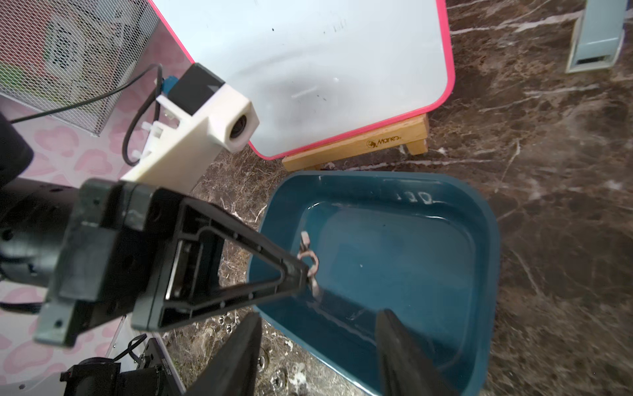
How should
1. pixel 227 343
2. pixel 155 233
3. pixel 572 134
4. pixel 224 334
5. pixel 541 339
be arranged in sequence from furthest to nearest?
pixel 224 334, pixel 572 134, pixel 541 339, pixel 155 233, pixel 227 343

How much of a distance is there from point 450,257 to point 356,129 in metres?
0.160

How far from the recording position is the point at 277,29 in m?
0.225

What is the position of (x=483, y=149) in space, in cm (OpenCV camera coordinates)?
(17.5, -4.7, 22.9)

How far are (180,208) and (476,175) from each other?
0.261 meters

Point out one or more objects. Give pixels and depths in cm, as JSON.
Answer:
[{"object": "storage box", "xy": [491, 260], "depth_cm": 14.5}]

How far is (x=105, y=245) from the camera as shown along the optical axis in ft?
0.310

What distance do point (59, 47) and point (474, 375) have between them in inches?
28.27

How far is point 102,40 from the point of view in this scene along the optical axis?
44.4 centimetres

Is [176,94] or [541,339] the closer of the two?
[176,94]

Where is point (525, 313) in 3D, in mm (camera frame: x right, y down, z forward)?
(166, 84, 173)

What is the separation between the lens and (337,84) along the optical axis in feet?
0.783

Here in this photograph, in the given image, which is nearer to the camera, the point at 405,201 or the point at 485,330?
the point at 485,330

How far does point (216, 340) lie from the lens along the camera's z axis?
14.55 inches

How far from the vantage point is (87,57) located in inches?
16.99

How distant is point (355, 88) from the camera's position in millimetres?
234

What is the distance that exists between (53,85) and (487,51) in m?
0.696

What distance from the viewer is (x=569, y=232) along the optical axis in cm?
17.4
